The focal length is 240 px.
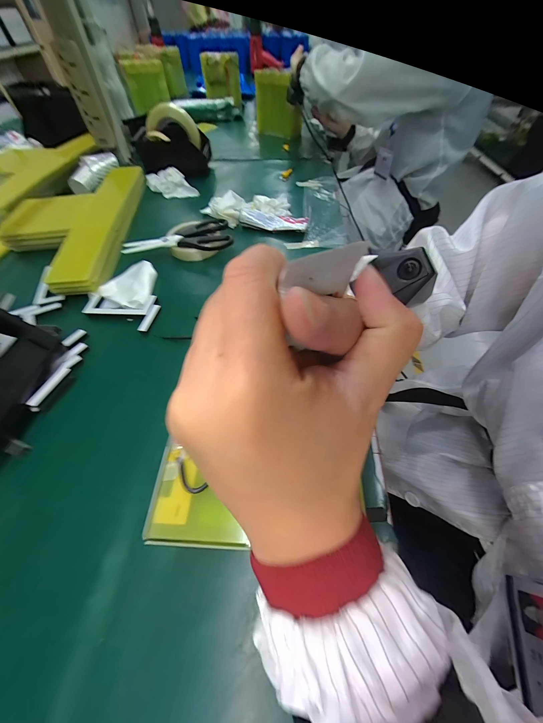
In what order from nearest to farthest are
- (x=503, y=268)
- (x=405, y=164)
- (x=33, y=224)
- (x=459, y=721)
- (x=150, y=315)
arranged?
(x=459, y=721), (x=503, y=268), (x=150, y=315), (x=33, y=224), (x=405, y=164)

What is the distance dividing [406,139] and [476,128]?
19.0cm

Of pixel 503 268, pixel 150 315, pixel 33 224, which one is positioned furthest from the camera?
pixel 33 224

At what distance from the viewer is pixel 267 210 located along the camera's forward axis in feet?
1.65

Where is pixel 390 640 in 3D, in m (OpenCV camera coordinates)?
(0.039, 0.091, 0.080)

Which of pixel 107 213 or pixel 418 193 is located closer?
pixel 107 213

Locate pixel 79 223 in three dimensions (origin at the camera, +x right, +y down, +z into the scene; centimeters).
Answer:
(-34.2, -24.5, 43.4)

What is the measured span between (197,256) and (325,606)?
47.4cm

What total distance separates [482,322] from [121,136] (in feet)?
3.02

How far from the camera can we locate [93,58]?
554 millimetres

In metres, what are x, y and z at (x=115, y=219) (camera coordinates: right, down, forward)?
(-0.287, -0.261, 0.449)

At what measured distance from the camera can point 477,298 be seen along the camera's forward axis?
0.721 feet

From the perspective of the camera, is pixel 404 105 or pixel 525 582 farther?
pixel 404 105

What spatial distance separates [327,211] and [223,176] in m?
0.37

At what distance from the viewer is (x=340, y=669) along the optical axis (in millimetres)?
78

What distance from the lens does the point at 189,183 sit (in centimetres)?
61.0

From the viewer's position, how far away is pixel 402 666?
0.250ft

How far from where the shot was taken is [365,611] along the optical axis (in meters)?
0.08

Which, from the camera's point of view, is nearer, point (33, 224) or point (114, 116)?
point (33, 224)

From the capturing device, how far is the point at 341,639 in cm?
8.1

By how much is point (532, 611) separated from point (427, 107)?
98.0 centimetres

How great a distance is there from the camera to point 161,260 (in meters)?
0.46

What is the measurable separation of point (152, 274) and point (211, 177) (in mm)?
393
